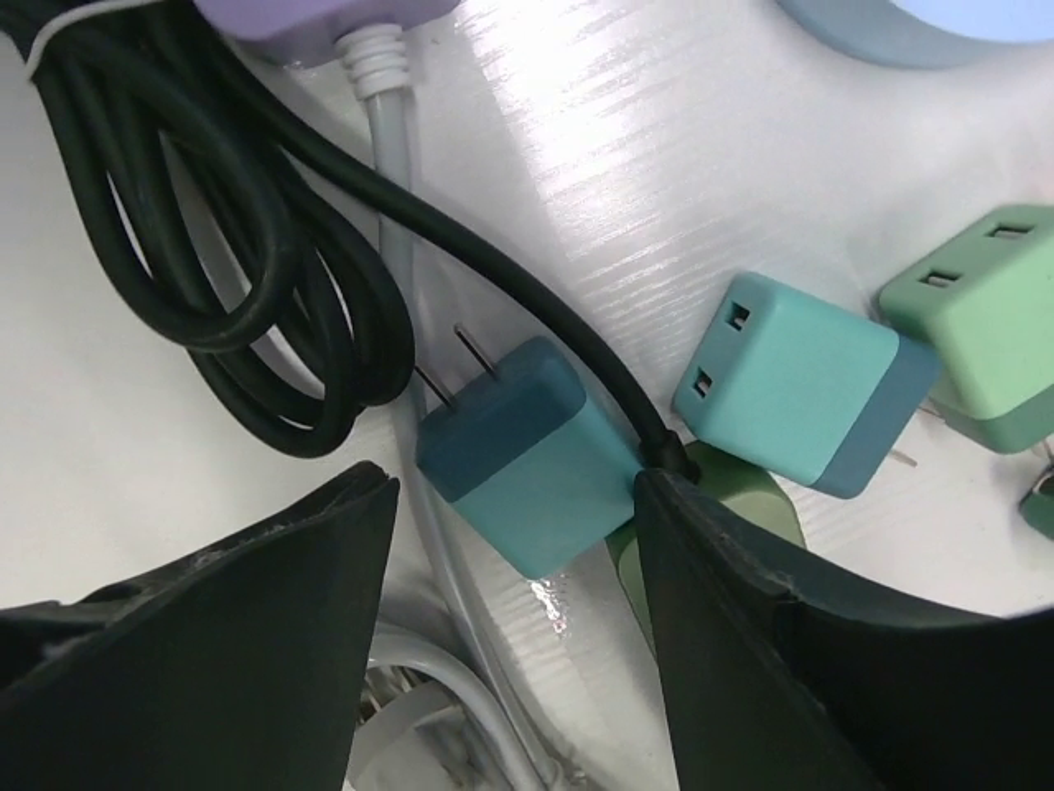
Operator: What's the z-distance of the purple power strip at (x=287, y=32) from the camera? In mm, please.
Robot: 111 mm
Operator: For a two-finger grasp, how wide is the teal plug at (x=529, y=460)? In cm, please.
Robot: 4.0 cm
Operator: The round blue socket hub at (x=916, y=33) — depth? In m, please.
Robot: 0.123 m
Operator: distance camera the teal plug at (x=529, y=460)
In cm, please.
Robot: 14.7 cm
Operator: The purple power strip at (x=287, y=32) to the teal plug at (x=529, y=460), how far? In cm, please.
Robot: 9.6 cm
